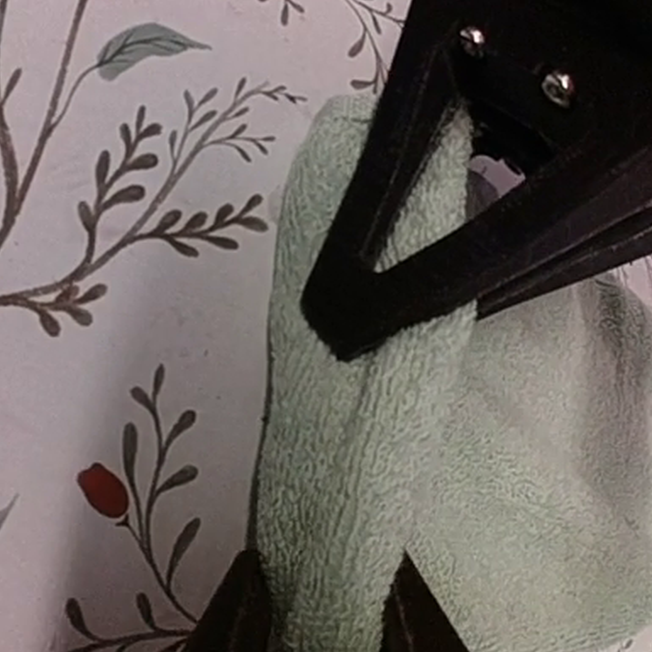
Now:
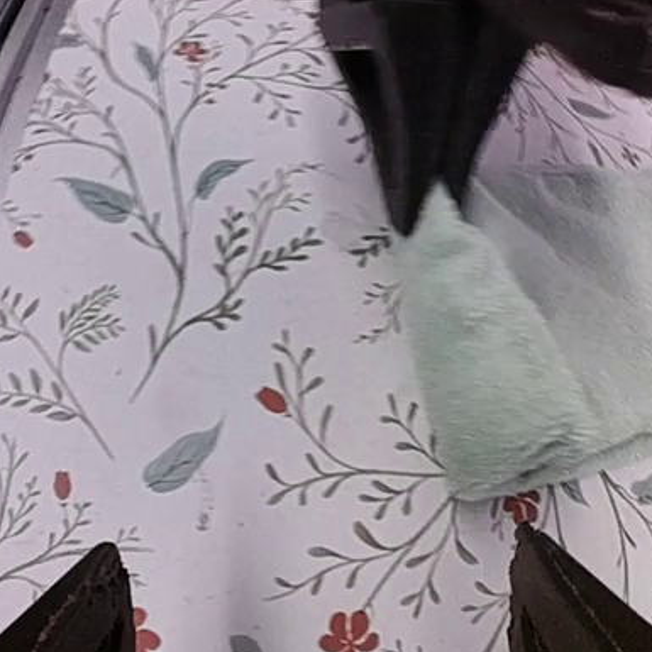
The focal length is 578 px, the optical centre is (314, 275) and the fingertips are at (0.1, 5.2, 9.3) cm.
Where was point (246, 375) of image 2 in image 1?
[71, 432]
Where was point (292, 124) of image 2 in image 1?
[285, 21]
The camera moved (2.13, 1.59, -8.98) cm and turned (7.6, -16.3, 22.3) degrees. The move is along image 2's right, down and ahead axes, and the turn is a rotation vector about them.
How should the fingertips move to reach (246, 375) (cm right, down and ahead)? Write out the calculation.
In image 1: (71, 432)
Lens distortion: significant, but it mostly cancels in the depth
With the camera's turn undone = (71, 432) rotated by (-7.6, 16.3, -22.3) degrees = (327, 555)
Parallax in y = 555 − 375 = 180 px
Pixels from centre = 555 − 275 = 280 px
Depth = (focal length × move down − pixels from centre × move ahead) / parallax = (578 × 1.59 − 280 × (-8.98)) / 180 = (919.02 − (-2514.4)) / 180 = 3433.42 / 180 = 19.1 cm
Right of the camera = (x − centre x) × depth / focal length = (246 − 314) × 19.1 / 578 = -2.2 cm
Down from the camera = (y − centre y) × depth / focal length = (375 − 275) × 19.1 / 578 = 3.3 cm
Offset = (right, down, depth) − fingertips = (-2.2, 3.3, 19.1) − (0.1, 5.2, 9.3) = (-2.3, -1.9, 9.8) cm
Would closing now pinch that exact spot? no
